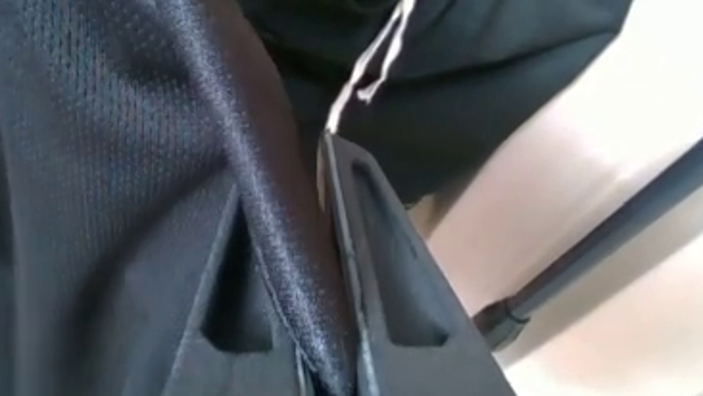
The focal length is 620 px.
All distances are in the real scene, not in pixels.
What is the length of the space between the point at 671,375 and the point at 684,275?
0.139 metres

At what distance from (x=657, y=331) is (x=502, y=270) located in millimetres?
190

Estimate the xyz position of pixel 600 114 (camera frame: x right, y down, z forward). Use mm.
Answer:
(246, -84, 658)

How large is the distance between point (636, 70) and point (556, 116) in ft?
0.318

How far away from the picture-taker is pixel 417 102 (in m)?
0.654

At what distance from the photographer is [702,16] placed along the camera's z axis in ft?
1.850

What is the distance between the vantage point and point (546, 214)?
0.737 meters

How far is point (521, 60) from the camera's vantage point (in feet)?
2.055

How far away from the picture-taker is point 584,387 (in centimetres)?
77.4

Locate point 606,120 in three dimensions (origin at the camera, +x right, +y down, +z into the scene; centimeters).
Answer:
(25.0, -7.8, 65.4)

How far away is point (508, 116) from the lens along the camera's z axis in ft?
2.276

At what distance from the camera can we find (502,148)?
76.2 centimetres

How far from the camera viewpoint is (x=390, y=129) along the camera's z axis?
2.269 feet

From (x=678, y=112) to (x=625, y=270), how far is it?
15.9 centimetres

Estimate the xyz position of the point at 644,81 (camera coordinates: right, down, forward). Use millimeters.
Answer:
(270, -109, 615)

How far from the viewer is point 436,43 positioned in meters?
0.580

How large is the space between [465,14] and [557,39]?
10.4cm

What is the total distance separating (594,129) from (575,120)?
2.3cm
